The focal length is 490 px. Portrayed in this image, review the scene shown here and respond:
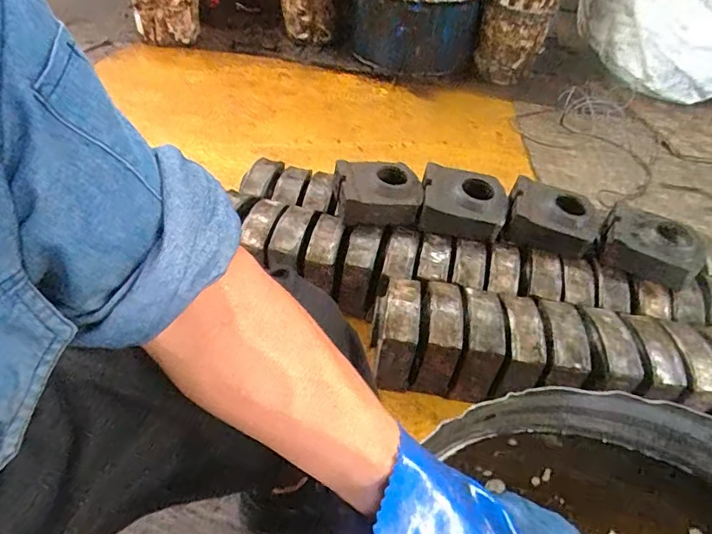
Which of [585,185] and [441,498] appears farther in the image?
[585,185]

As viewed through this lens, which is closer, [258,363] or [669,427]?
[258,363]

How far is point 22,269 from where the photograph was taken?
0.243 metres

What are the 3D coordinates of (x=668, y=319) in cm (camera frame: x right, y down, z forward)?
(63.9, 10.6, 100.3)

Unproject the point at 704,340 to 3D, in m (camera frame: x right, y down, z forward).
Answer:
(0.672, 0.141, 0.947)

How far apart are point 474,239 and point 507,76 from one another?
1.575 metres

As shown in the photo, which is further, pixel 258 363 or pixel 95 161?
pixel 258 363

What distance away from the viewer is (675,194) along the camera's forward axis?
5.735 ft

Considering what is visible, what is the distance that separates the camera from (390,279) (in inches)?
40.05

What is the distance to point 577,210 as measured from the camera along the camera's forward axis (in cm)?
107.4

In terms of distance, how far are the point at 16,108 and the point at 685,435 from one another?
2.147 feet

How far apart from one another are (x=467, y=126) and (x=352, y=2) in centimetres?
93.8

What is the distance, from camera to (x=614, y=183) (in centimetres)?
166.2

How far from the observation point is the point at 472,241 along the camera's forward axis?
3.557 feet

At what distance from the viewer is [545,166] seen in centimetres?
182.5

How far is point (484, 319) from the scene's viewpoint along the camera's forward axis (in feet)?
3.002

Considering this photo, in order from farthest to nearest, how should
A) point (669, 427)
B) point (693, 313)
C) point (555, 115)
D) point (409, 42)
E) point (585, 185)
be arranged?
point (409, 42) > point (555, 115) > point (585, 185) > point (693, 313) > point (669, 427)

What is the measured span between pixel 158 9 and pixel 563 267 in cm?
219.9

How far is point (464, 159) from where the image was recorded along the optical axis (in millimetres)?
1808

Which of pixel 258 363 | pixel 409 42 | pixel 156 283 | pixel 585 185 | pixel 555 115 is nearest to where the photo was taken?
pixel 156 283

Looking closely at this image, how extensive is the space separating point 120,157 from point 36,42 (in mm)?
62

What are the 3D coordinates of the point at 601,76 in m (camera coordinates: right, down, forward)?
(1.275, -0.990, 2.489)

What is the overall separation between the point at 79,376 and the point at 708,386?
1.002 m
